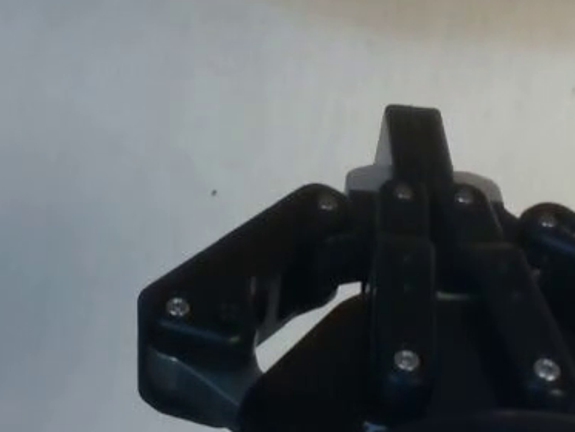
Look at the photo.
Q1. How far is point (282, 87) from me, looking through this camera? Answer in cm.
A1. ~44.1 cm

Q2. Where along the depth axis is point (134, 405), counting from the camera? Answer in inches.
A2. ~19.7 in

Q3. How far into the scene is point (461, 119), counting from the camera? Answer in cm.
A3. ~44.5 cm

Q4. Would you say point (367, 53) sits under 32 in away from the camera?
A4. yes

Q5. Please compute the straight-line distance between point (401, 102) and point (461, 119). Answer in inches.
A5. ~1.2 in

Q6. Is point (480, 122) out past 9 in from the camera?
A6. yes

